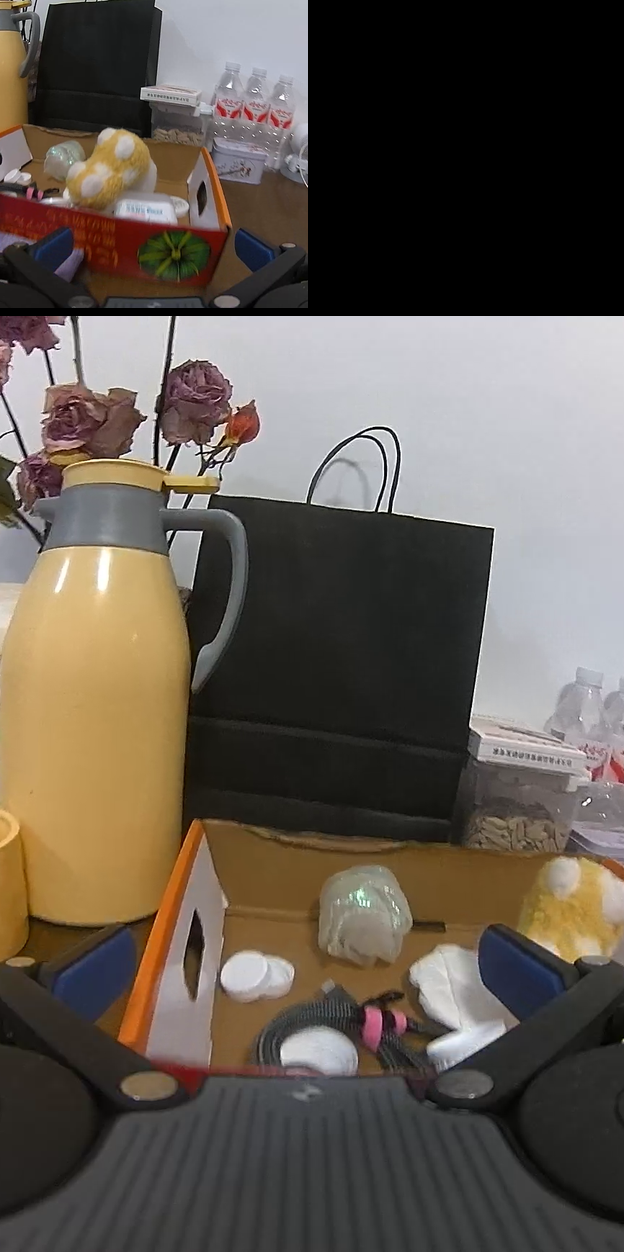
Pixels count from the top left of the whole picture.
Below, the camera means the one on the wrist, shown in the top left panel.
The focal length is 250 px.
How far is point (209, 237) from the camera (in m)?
0.180
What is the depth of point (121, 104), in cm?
46.3
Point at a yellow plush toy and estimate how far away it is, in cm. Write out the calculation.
Position in the image: (108, 173)
Endpoints: (67, 190), (148, 149)
Size in the image = √((148 − 67)² + (190 − 149)²) = 91 px
Actual size ≈ 9.5 cm
Depth = focal length × actual size / size in the image = 250 × 9.5 / 91 = 26.1 cm
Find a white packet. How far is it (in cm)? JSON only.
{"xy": [144, 211], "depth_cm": 23.8}
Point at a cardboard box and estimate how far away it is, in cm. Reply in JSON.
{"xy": [101, 230], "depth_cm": 18.7}
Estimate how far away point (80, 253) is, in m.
0.192
